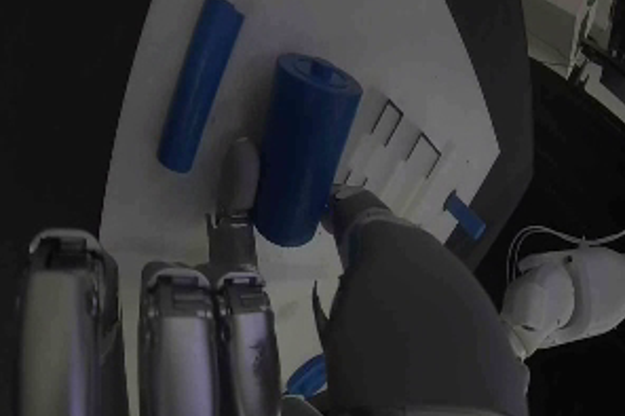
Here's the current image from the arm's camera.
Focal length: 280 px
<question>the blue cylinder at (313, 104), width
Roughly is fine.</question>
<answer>Approx. 3 centimeters</answer>
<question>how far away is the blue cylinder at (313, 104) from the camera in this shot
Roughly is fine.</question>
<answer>Approx. 9 centimeters</answer>
